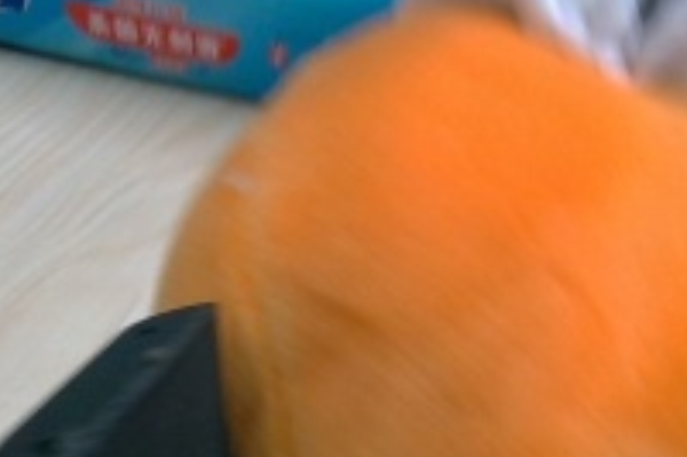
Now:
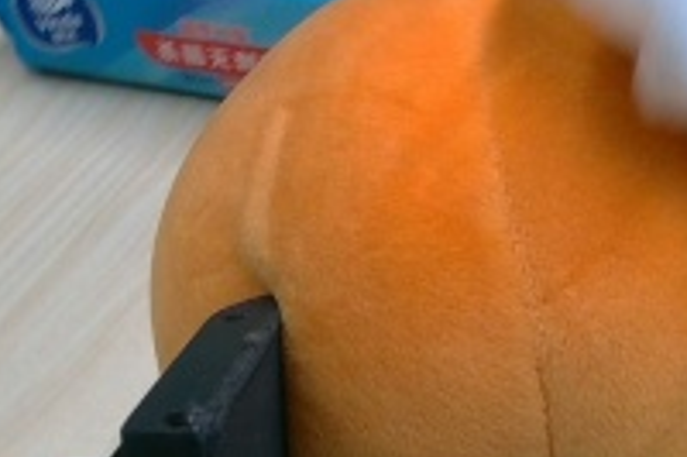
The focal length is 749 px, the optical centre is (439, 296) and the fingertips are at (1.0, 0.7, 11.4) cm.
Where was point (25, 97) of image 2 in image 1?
out of view
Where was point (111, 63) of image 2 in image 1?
[35, 32]
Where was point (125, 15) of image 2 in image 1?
out of view
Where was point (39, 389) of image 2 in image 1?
out of view
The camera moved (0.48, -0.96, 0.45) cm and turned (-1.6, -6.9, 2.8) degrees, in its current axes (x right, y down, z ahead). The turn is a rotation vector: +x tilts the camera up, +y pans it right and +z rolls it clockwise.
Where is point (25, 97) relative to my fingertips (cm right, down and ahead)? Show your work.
In image 1: out of view, so can't triangulate
Estimated depth: about 28.3 cm
Right of the camera: about -15.8 cm
Down from the camera: about -7.6 cm
From the fingertips = (right, down, depth) - fingertips = (-15.8, -7.6, 28.3) - (1.0, 0.7, 11.4) = (-16.8, -8.3, 16.9) cm
Between the fingers? no
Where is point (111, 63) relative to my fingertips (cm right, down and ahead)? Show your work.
In image 1: (35, 32)
Lens distortion: small
Corrected for the turn = (35, 32) rotated by (1.6, 6.9, -2.8) degrees = (130, 41)
Disparity in y = 41 - 63 = -22 px
Pixels from centre = 41 - 296 = -255 px
Depth = (focal length * move down - pixels from centre * move ahead) / disparity = (749 * (-0.96) - (-255) * 0.45) / (-22) = (-719.04 - (-114.75)) / (-22) = -604.29 / (-22) = 27.5 cm
Right of the camera: about -12.2 cm
Down from the camera: about -8.6 cm
From the fingertips = (right, down, depth) - fingertips = (-12.2, -8.6, 27.5) - (1.0, 0.7, 11.4) = (-13.2, -9.3, 16.1) cm
Between the fingers? no
